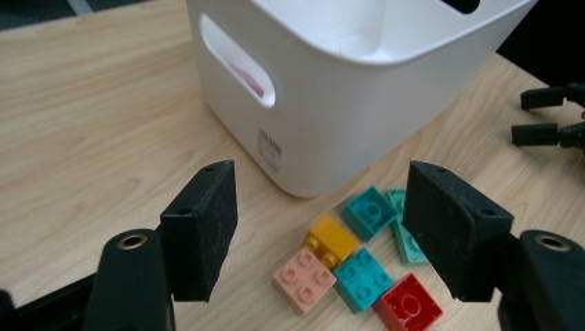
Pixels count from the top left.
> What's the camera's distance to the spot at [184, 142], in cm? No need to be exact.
27 cm
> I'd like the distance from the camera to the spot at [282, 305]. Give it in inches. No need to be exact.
8 in
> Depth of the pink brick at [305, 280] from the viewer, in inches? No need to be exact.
8 in
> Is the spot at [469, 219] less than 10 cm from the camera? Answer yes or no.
Yes
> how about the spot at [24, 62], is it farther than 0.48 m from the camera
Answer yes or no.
No
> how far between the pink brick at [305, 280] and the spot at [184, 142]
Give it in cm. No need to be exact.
16 cm
